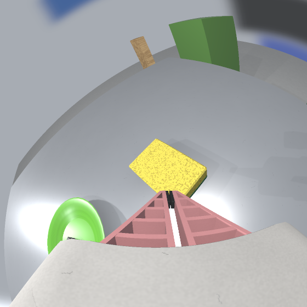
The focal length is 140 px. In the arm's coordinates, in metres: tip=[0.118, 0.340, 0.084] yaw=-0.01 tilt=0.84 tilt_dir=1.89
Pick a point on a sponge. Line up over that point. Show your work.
Sponge: pixel (169, 169)
Going straight down, the gripper lands at: (185, 212)
Offset right in the image ≈ -0.013 m
Offset up in the image ≈ 0.059 m
Image right, in the arm's axes = (cos(yaw), sin(yaw)) = (cos(-0.01), sin(-0.01)) = (1.000, -0.010)
Image up, in the arm's axes = (-sin(yaw), cos(yaw)) = (0.010, 1.000)
Move = offset right * image right + offset up * image up = -0.013 * (1.000, -0.010) + 0.059 * (0.010, 1.000) = (-0.012, 0.059) m
Goal = tip + move = (0.118, 0.340) + (-0.012, 0.059) = (0.106, 0.399) m
Length of the move = sqrt((-0.012)^2 + 0.059^2) = 0.060 m
Already lined up (within 0.02 m)? 0.060 >= 0.02, so no
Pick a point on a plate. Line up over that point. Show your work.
Plate: pixel (74, 223)
Going straight down, the gripper lands at: (185, 212)
Offset right in the image ≈ -0.219 m
Offset up in the image ≈ -0.021 m
Image right, in the arm's axes = (cos(yaw), sin(yaw)) = (cos(-0.01), sin(-0.01)) = (1.000, -0.010)
Image up, in the arm's axes = (-sin(yaw), cos(yaw)) = (0.010, 1.000)
Move = offset right * image right + offset up * image up = -0.219 * (1.000, -0.010) + (-0.021) * (0.010, 1.000) = (-0.219, -0.019) m
Goal = tip + move = (0.118, 0.340) + (-0.219, -0.019) = (-0.101, 0.321) m
Length of the move = sqrt((-0.219)^2 + (-0.019)^2) = 0.220 m
Already lined up (within 0.02 m)? 0.220 >= 0.02, so no
